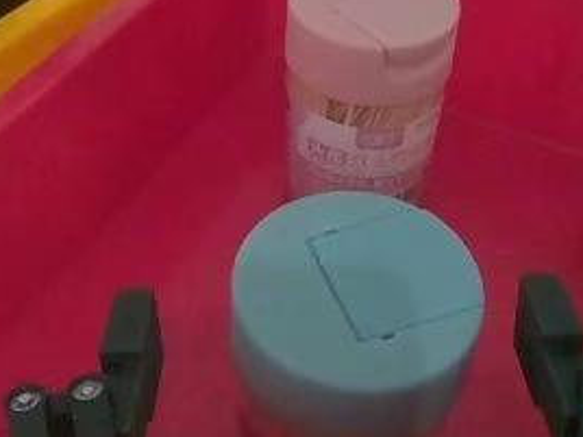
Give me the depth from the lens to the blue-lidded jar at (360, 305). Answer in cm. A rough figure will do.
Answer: 16
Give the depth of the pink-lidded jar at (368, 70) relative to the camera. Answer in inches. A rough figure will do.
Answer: 9
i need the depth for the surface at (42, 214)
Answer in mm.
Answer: 246
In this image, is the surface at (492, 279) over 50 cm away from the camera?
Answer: No.
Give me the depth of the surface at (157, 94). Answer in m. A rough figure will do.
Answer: 0.28
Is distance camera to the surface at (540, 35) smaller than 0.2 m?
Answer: No.
